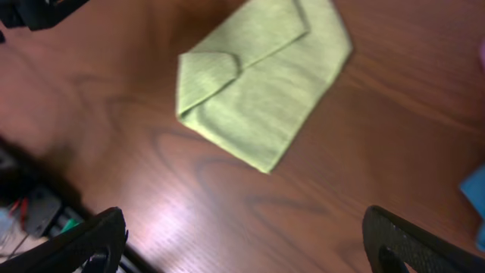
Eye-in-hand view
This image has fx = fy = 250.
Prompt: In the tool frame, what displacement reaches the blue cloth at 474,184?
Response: Right 28.2 centimetres, down 10.6 centimetres and forward 17.4 centimetres

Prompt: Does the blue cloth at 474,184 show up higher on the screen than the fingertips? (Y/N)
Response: Y

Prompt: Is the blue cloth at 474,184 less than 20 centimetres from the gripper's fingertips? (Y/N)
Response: N

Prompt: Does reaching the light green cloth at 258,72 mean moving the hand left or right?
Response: Right

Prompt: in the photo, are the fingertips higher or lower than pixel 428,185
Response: Lower

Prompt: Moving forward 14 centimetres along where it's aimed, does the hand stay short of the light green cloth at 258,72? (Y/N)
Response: Y

